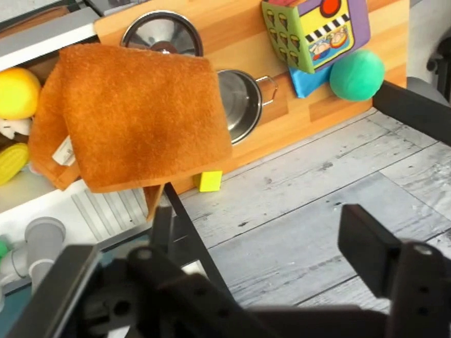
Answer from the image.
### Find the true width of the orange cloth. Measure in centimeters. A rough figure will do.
approx. 15 centimeters

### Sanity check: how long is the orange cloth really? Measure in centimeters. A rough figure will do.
approx. 23 centimeters

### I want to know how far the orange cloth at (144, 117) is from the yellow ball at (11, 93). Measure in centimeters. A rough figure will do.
approx. 16 centimeters

